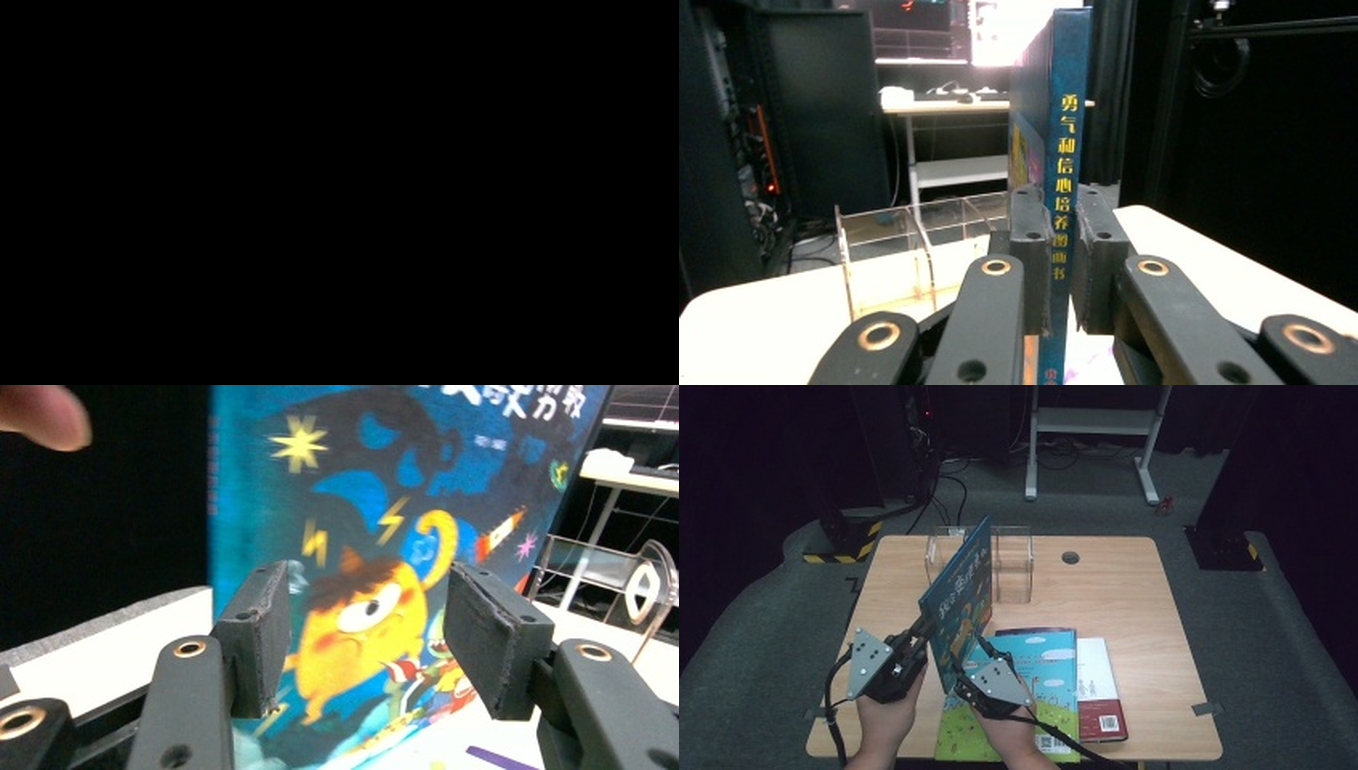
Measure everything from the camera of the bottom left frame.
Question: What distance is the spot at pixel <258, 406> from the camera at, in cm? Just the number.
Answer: 10.6

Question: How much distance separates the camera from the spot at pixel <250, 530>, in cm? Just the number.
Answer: 12.0

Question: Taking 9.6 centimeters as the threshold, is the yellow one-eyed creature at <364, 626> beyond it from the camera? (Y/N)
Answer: Y.

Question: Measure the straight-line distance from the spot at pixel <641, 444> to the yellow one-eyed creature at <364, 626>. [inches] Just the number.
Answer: 74.0

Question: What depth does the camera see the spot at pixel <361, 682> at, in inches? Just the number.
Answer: 7.5

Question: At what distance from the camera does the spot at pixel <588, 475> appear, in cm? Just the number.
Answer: 119.1

